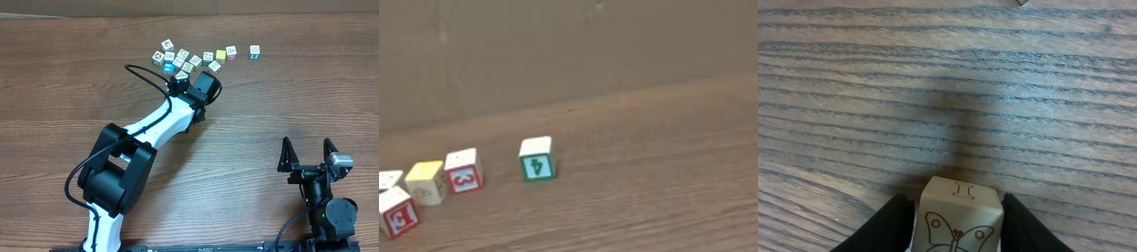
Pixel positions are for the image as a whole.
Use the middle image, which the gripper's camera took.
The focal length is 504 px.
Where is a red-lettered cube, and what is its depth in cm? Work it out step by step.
Position in the image: (396, 212)
Edge pixels: (385, 192), (404, 231)
Size in pixels = sqrt((404 - 385)**2 + (231 - 192)**2) = 43 px
True size ~ 3.9 cm
Distance = focal length * true size / size in pixels = 504 * 3.9 / 43 = 45.7 cm
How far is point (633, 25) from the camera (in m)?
0.60
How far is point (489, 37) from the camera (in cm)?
60.8
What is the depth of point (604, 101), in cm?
61.6
